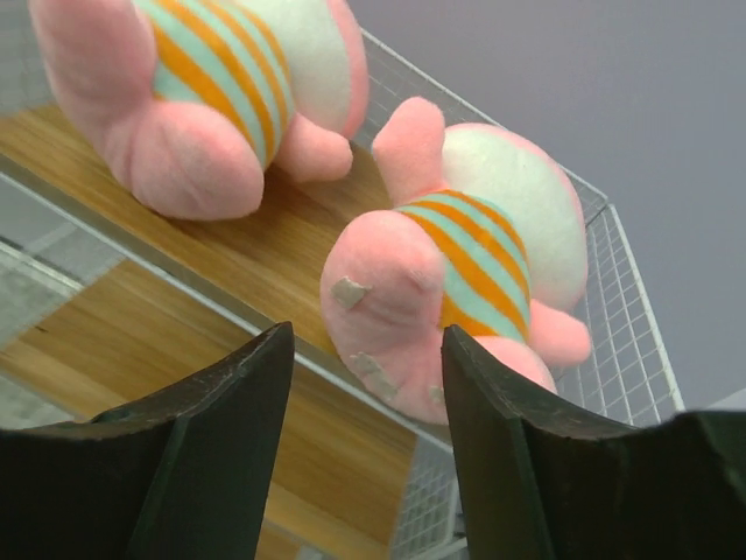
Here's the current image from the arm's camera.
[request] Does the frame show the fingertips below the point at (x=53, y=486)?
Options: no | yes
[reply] no
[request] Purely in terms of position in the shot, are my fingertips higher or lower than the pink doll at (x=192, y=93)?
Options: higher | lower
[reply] lower
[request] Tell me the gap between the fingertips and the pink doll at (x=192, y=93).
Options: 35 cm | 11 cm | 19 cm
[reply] 11 cm
